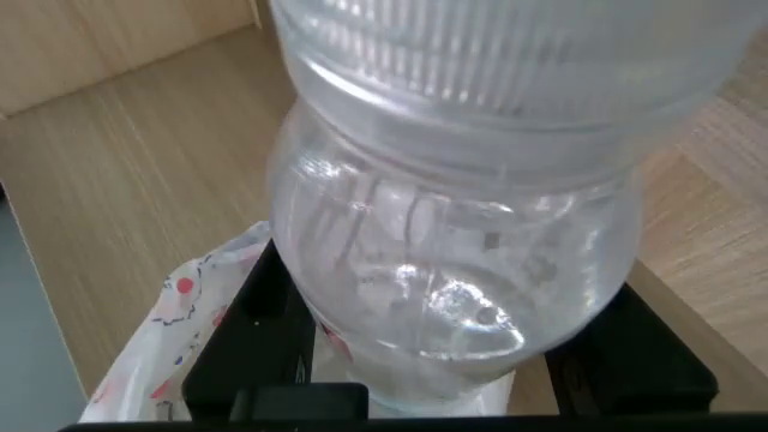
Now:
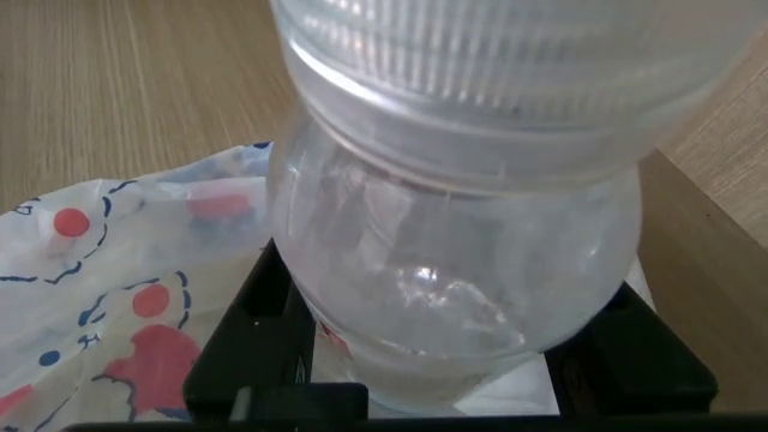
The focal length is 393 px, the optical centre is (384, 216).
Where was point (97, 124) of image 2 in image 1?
[136, 206]
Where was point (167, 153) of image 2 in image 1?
[193, 217]
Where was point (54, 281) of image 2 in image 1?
[184, 317]
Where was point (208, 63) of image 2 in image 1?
[197, 140]
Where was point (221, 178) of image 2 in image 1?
[256, 243]
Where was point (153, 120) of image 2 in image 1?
[174, 195]
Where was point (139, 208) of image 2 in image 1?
[214, 269]
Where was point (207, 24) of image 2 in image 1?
[185, 106]
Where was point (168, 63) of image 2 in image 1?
[168, 146]
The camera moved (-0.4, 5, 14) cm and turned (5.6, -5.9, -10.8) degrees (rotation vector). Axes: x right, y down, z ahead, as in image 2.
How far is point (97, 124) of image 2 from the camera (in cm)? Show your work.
Match in image 1: (136, 206)
Lens distortion: small
With the camera's turn undone = (136, 206) rotated by (-5.6, 5.9, 10.8) degrees = (192, 204)
Parallax in x = 192 - 97 = 95 px
Pixels from centre = 192 - 384 = -192 px
Depth = (focal length · move right - pixels from centre · move ahead) / parallax = (393 · (-0.4) - (-192) · 14) / 95 = (-157.2 - (-2688)) / 95 = 2530.8 / 95 = 26.6 cm
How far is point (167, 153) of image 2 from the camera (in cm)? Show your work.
Match in image 1: (193, 217)
Lens distortion: small
With the camera's turn undone = (193, 217) rotated by (-5.6, 5.9, 10.8) degrees = (240, 224)
Parallax in x = 240 - 167 = 73 px
Pixels from centre = 240 - 384 = -144 px
Depth = (focal length · move right - pixels from centre · move ahead) / parallax = (393 · (-0.4) - (-144) · 14) / 73 = (-157.2 - (-2016)) / 73 = 1858.8 / 73 = 25.5 cm
